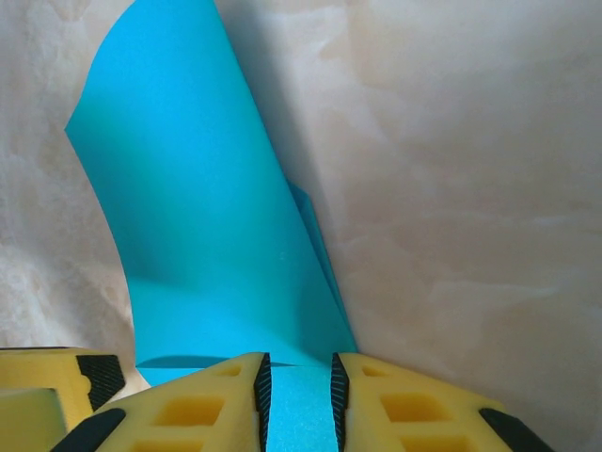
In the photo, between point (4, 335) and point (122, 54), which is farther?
point (4, 335)

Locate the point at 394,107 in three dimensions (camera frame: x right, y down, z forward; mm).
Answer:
(19, -24, 74)

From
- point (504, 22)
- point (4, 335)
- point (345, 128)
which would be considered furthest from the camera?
point (4, 335)

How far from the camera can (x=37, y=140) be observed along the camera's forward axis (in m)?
0.182

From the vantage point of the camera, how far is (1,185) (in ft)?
0.745

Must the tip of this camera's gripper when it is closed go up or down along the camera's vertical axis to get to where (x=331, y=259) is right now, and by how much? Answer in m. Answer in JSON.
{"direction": "up", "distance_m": 0.028}

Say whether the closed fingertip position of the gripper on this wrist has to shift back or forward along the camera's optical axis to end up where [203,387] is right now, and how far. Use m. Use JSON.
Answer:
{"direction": "back", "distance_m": 0.021}

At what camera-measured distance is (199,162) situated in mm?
108

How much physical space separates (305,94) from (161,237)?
2.90 inches

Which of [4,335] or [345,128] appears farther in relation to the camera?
[4,335]

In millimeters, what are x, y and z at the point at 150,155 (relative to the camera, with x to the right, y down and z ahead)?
(-49, -24, 121)

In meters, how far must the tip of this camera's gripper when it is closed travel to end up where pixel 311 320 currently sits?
0.012

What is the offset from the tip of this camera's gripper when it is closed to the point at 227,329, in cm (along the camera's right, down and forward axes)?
(-2.4, -0.4, 2.3)

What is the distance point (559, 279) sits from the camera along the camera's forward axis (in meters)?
0.062

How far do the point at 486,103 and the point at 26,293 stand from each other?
27.8 centimetres

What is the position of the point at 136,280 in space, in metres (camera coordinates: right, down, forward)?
(-0.064, 0.019, 0.143)

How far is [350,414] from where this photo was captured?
6.9 cm

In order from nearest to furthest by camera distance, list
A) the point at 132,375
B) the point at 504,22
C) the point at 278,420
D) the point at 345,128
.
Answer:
the point at 504,22
the point at 345,128
the point at 278,420
the point at 132,375

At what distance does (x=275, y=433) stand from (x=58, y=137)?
0.156 meters

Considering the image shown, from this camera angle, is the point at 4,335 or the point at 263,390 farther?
the point at 4,335

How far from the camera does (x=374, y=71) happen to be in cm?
7.5

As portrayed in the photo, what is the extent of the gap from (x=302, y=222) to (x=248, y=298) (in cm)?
3.2

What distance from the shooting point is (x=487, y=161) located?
0.216 feet

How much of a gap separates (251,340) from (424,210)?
65mm

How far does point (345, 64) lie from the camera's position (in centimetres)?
7.8

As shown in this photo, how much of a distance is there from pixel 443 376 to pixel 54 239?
0.197m

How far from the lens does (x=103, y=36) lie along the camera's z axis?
0.130 metres
